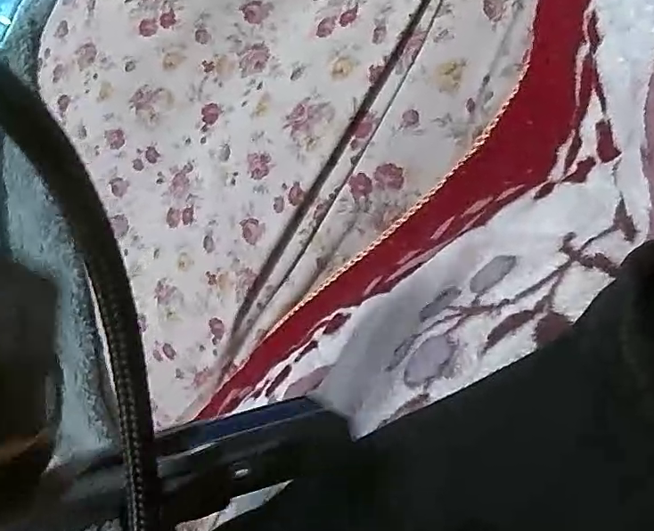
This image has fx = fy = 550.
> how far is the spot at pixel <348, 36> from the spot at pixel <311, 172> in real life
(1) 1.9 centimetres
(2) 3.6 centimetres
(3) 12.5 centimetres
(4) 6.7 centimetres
3
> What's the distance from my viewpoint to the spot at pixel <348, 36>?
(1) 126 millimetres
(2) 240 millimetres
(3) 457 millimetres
3
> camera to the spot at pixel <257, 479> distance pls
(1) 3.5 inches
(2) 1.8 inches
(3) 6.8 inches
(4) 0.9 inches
3
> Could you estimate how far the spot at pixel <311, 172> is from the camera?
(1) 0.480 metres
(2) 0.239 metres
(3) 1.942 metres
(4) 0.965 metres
1
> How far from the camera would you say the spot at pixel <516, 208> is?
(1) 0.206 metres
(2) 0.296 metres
2
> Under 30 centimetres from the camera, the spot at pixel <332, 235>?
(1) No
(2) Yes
1
